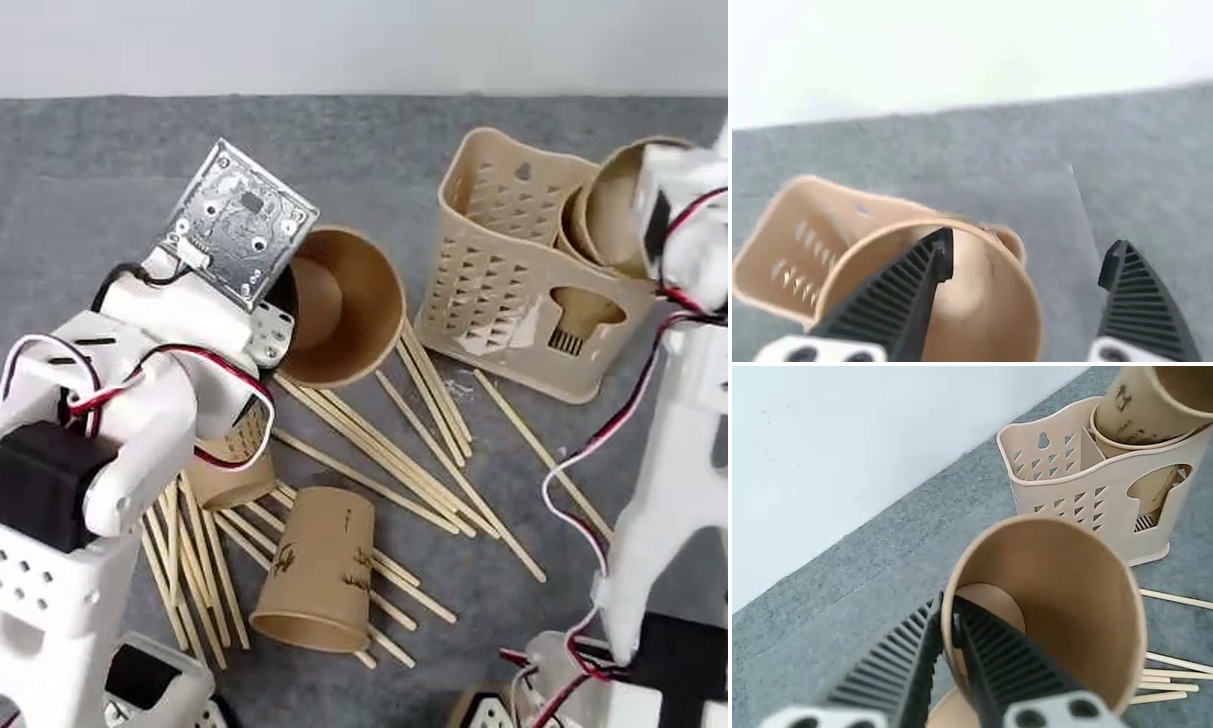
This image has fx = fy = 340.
Can you estimate how far the basket located at [785, 255] is from the point at [739, 98] in cm? Leave out the unit.
Answer: 26.4
Can you tell how far the basket located at [785, 255] is from the camera in cm? Leave out the unit.
Answer: 21.6
Let me check the distance from the point at [1073, 318] to the point at [854, 301]. Answer in cm. Leave out the unit.
Answer: 28.3
Let me know the depth of the point at [987, 13]. Answer in cm. Leave out the unit.
Answer: 35.0
